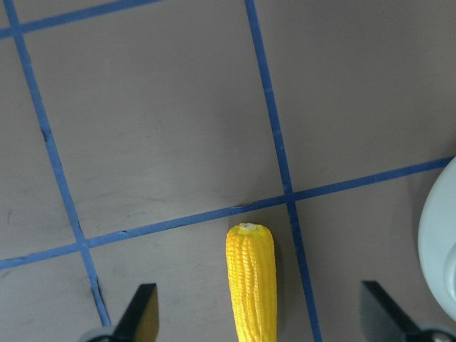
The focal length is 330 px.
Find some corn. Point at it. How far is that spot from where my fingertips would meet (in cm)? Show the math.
Where the fingertips would meet: pixel (255, 290), depth ≈ 16.0 cm
Corn: pixel (251, 260), depth ≈ 33.4 cm
Forward = object depth - fingertip depth = 33.4 - 16.0 = 17.4 cm
Right of the fingertips ≈ 0.8 cm
Down from the fingertips ≈ 3.3 cm
Distance = √(forward² + right² + down²) = √(17.4² + 0.8² + 3.3²) = 17.7 cm
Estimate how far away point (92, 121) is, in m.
0.355
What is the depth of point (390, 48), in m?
0.348
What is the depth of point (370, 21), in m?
0.344
